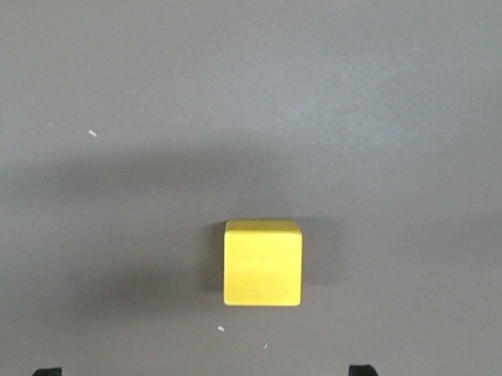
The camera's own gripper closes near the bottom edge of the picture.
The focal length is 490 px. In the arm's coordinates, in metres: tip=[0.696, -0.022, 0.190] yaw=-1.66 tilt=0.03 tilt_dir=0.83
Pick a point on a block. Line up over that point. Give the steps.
Block: pixel (261, 262)
Spot straight below the gripper: (225, 269)
Gap right in the image ≈ 0.023 m
Gap up in the image ≈ 0.004 m
Image right, in the arm's axes = (cos(yaw), sin(yaw)) = (cos(-1.66), sin(-1.66)) = (-0.089, -0.996)
Image up, in the arm's axes = (-sin(yaw), cos(yaw)) = (0.996, -0.089)
Move = gap right × image right + gap up × image up = 0.023 × (-0.089, -0.996) + 0.004 × (0.996, -0.089) = (0.002, -0.023) m
New position = tip + move = (0.696, -0.022) + (0.002, -0.023) = (0.698, -0.045) m
Distance to move = √(0.002² + (-0.023)²) = 0.023 m
Lined up before the move (within 0.02 m)? 0.023 ≥ 0.02, so no
